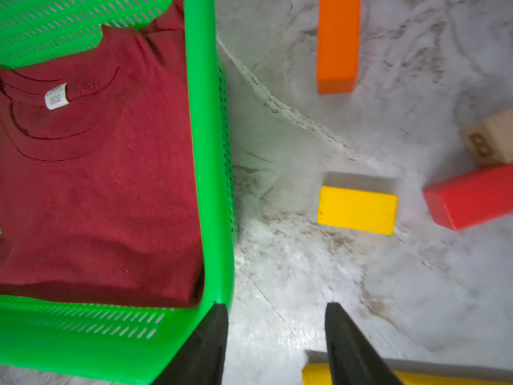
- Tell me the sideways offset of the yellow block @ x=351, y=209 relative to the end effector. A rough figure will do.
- 58 mm right
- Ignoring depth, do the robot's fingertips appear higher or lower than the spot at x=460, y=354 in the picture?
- higher
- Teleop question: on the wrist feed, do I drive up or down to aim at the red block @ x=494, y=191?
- up
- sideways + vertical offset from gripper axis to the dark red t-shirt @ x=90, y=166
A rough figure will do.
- 178 mm left, then 17 mm up
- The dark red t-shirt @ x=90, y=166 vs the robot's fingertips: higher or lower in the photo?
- higher
